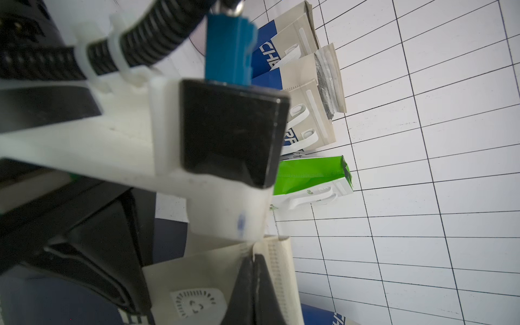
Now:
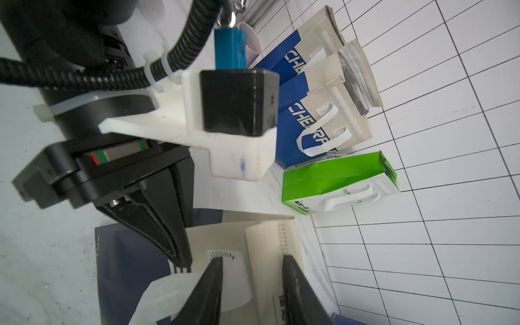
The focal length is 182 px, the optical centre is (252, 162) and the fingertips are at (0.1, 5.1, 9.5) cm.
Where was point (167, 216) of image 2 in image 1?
[115, 265]
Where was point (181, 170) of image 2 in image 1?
[137, 197]
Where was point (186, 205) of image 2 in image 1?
[144, 241]
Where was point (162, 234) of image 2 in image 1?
[107, 283]
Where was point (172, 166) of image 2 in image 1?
[125, 195]
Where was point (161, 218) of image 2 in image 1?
[105, 269]
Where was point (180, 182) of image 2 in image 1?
[137, 215]
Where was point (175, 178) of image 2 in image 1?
[129, 211]
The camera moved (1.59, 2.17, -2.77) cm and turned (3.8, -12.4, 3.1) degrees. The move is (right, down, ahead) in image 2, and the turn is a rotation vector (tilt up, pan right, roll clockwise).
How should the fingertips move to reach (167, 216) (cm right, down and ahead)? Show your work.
Same point in image 1: (115, 265)
Lens distortion: small
With the camera's turn undone = (115, 265) rotated by (-3.8, 12.4, -3.1) degrees = (170, 273)
Shift in y = 273 - 216 = 57 px
Pixels from centre = 273 - 162 = 111 px
Depth = (focal length * move down - pixels from centre * move ahead) / shift = (182 * 2.17 - 111 * (-2.77)) / 57 = (394.94 - (-307.47)) / 57 = 702.41 / 57 = 12.3 cm
Right of the camera ~ -5.8 cm
Down from the camera ~ 3.4 cm
Offset = (right, down, depth) - fingertips = (-5.8, 3.4, 12.3) - (0.1, 5.1, 9.5) = (-5.9, -1.7, 2.8) cm
Between the fingers? no
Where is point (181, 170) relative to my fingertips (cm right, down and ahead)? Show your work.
Same point in image 1: (137, 197)
Lens distortion: small
With the camera's turn undone = (137, 197) rotated by (-3.8, 12.4, -3.1) degrees = (187, 210)
Shift in y = 210 - 170 = 40 px
Pixels from centre = 210 - 162 = 48 px
Depth = (focal length * move down - pixels from centre * move ahead) / shift = (182 * 2.17 - 48 * (-2.77)) / 40 = (394.94 - (-132.96)) / 40 = 527.9 / 40 = 13.2 cm
Right of the camera = (x - centre x) * depth / focal length = (181 - 252) * 13.2 / 182 = -5.1 cm
Down from the camera = (y - centre y) * depth / focal length = (170 - 162) * 13.2 / 182 = 0.6 cm
Offset = (right, down, depth) - fingertips = (-5.1, 0.6, 13.2) - (0.1, 5.1, 9.5) = (-5.2, -4.5, 3.7) cm
Between the fingers? no
